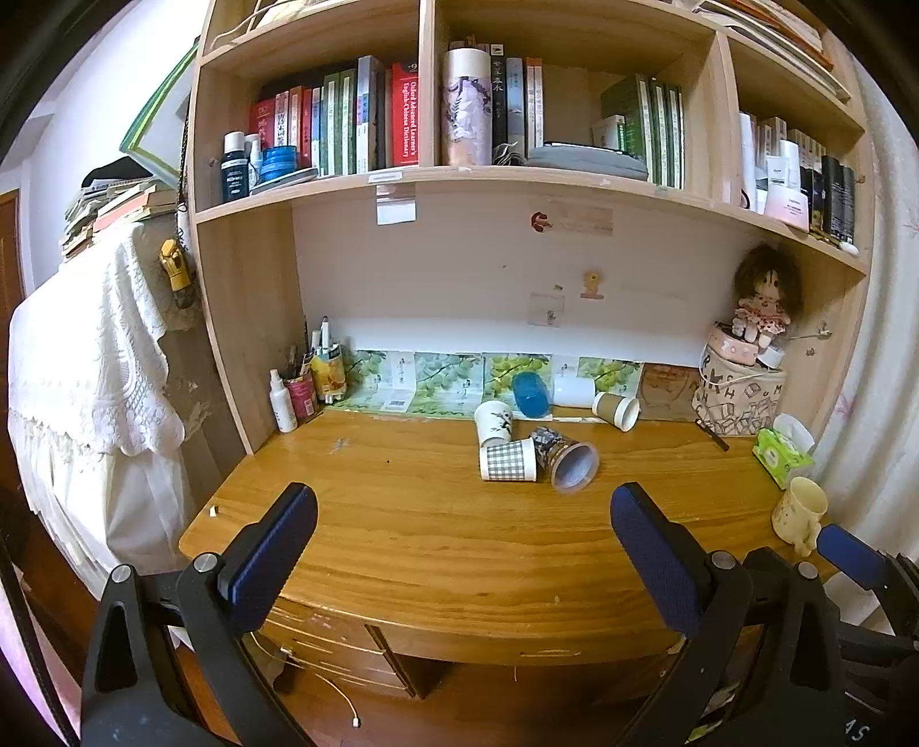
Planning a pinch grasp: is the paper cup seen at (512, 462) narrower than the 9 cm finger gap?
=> Yes.
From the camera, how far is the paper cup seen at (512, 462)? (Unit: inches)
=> About 21.3 in.
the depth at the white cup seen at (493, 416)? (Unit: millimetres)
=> About 645 mm.
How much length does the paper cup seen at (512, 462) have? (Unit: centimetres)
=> About 8.9 cm.
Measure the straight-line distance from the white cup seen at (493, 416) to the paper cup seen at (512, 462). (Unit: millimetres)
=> About 124 mm.
